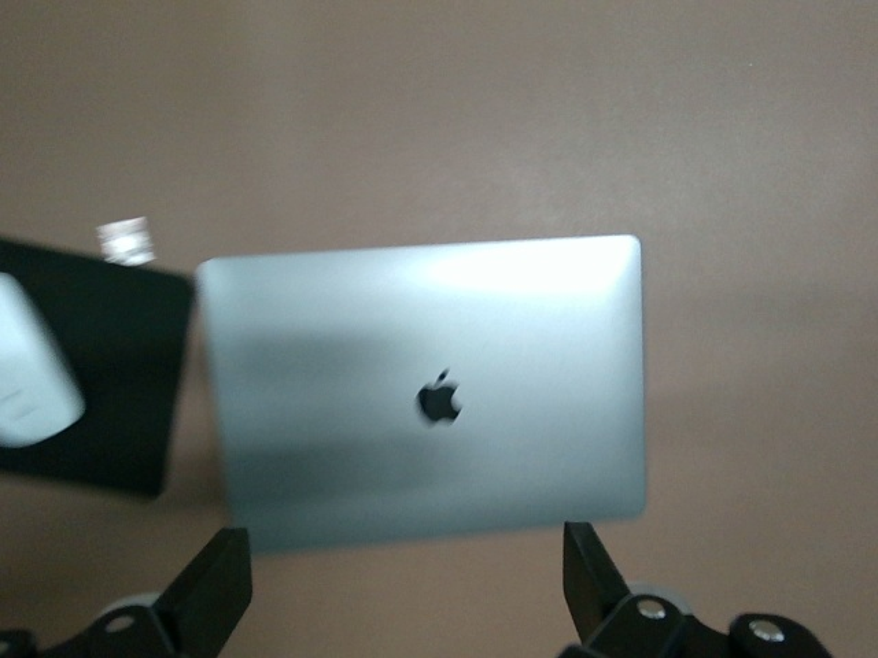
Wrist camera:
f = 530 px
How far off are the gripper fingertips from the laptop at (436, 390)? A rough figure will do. It's 21 centimeters.
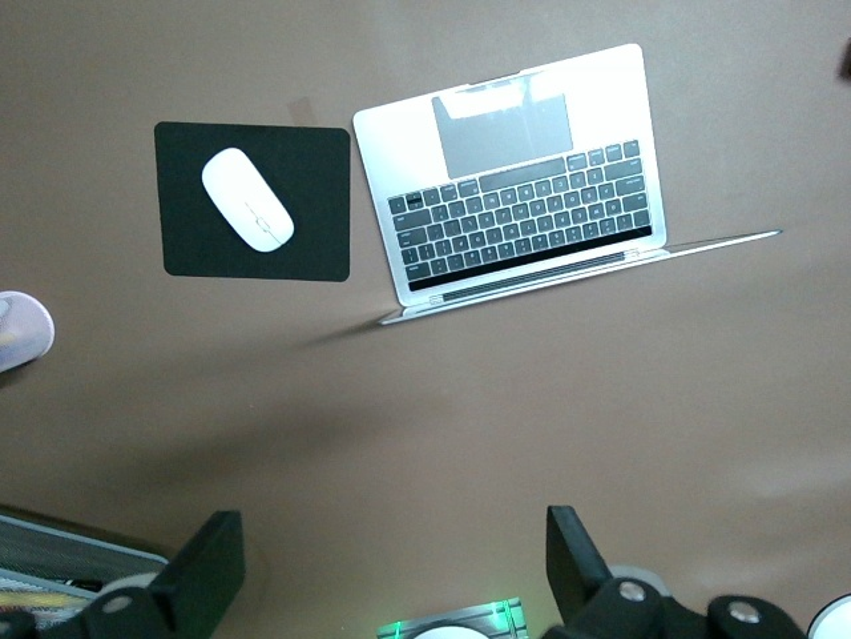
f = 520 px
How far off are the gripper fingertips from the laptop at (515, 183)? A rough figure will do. It's 45 centimeters.
